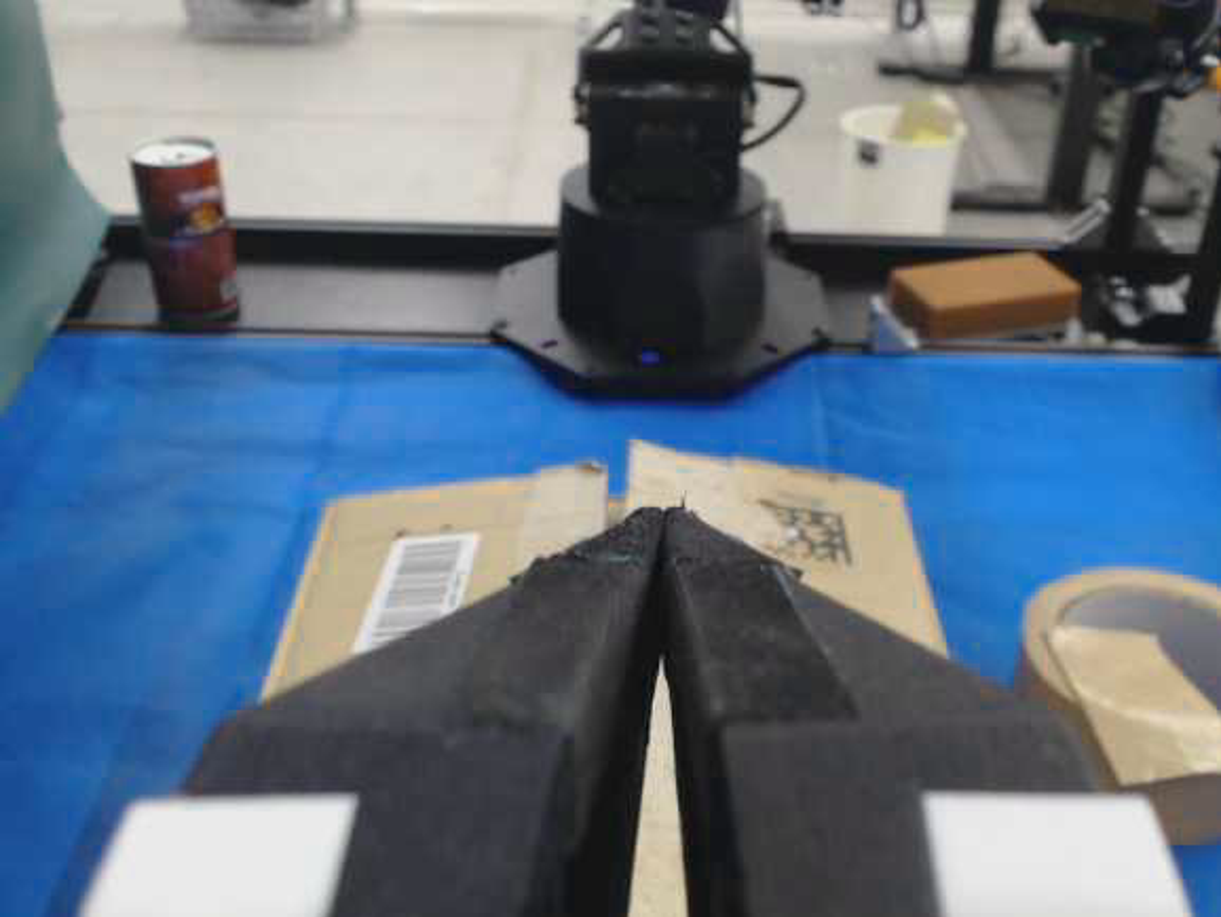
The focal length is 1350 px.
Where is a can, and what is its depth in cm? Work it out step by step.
Pixel: (186, 222)
Edges: (173, 140), (202, 330)
Size in pixels = √((202 − 173)² + (330 − 140)²) = 192 px
Real size ≈ 11.5 cm
Depth = focal length × real size ÷ size in pixels = 1350 × 11.5 ÷ 192 = 80.9 cm
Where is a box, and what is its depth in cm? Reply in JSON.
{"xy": [404, 573], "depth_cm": 43.4}
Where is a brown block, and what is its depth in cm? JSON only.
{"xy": [983, 292], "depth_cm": 82.4}
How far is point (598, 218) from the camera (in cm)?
73.3
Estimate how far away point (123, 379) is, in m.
0.763
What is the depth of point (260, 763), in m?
0.070
